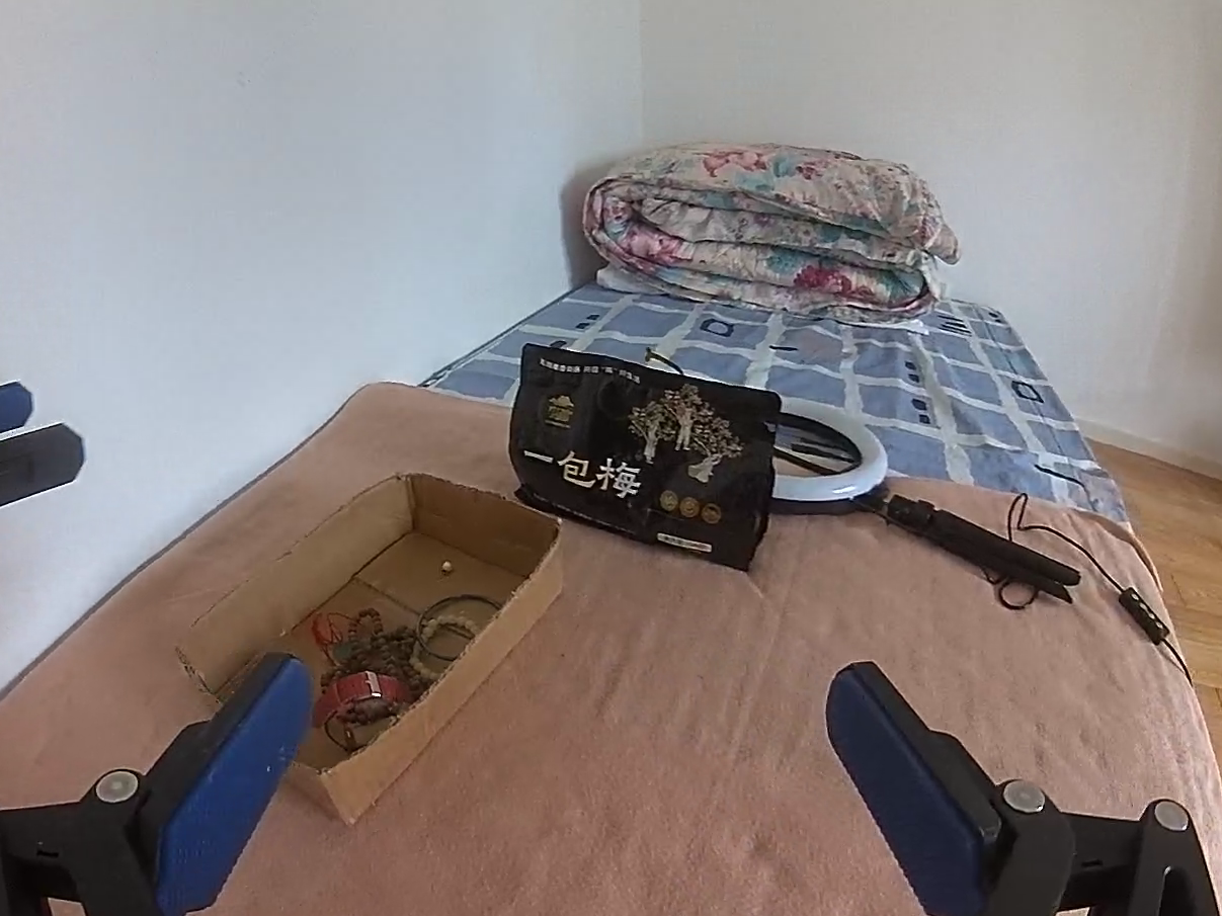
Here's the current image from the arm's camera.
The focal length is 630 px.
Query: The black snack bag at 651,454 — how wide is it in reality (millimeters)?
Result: Somewhere near 143 mm.
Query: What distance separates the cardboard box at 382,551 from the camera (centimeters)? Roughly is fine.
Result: It's about 52 cm away.
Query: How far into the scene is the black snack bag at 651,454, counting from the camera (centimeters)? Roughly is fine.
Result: It's 52 cm away.
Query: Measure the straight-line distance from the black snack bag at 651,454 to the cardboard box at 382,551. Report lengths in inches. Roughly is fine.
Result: It comes to 10 in.
